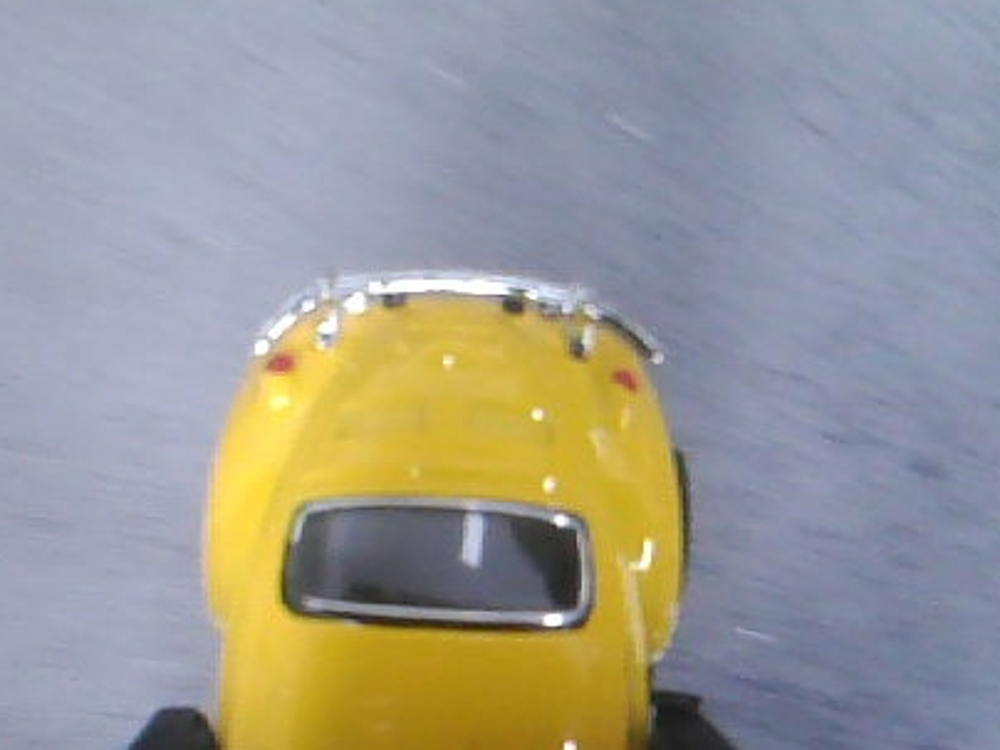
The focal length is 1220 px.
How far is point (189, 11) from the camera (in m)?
0.343
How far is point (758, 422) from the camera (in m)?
0.280
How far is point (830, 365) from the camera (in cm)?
27.6
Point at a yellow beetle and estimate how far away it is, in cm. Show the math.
Pixel: (449, 501)
Edges: (222, 712), (647, 723)
Size in the image = sqrt((647 - 222)^2 + (723 - 712)^2) = 425 px
True size: about 3.8 cm
Distance = focal length * true size / size in the image = 1220 * 3.8 / 425 = 10.9 cm
